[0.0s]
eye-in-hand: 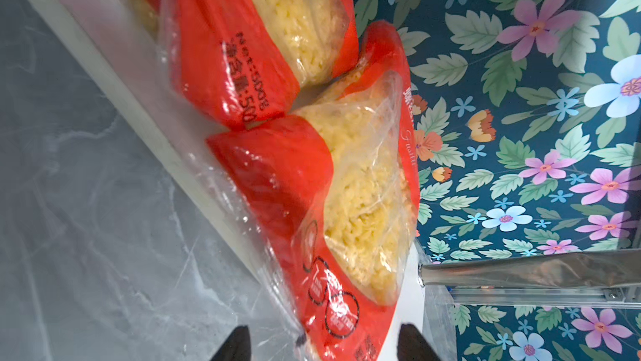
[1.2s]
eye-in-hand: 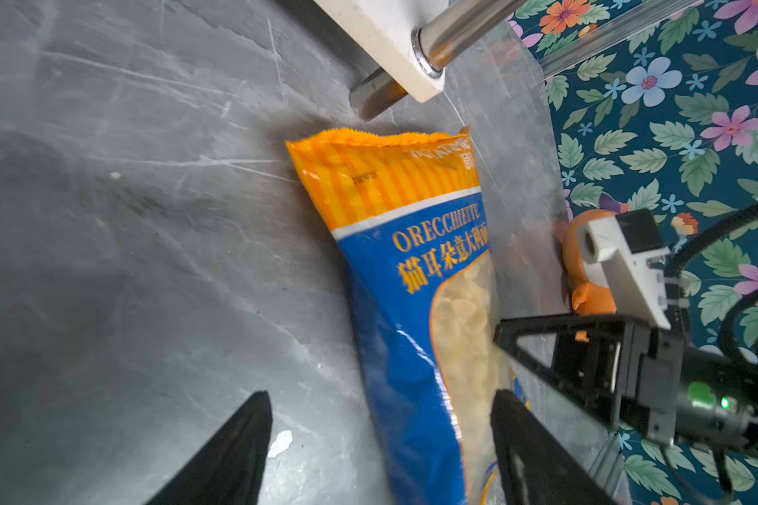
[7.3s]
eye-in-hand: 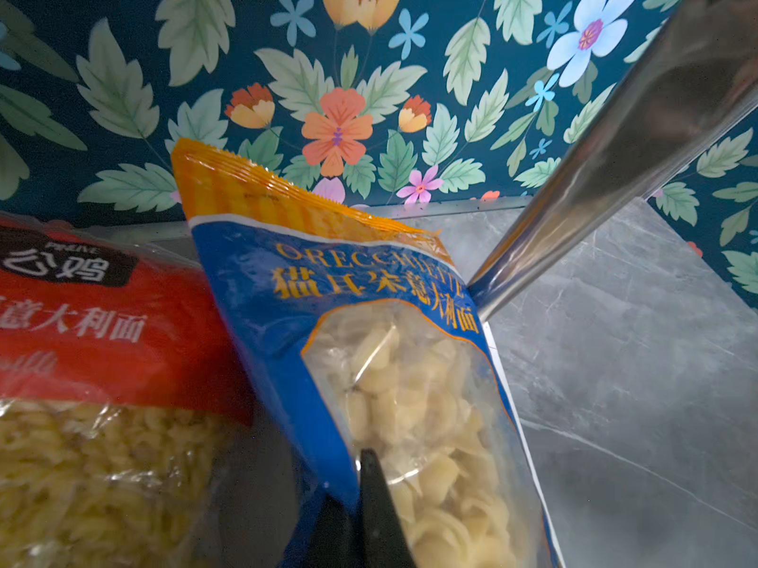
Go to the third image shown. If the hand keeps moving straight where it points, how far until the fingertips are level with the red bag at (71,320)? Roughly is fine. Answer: 0.04 m in the pointing direction.
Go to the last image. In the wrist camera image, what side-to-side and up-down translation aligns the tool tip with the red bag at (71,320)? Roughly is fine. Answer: Jog 0.10 m to the left and 0.03 m up.
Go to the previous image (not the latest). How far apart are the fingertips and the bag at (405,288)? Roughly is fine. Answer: Distance is 0.09 m.
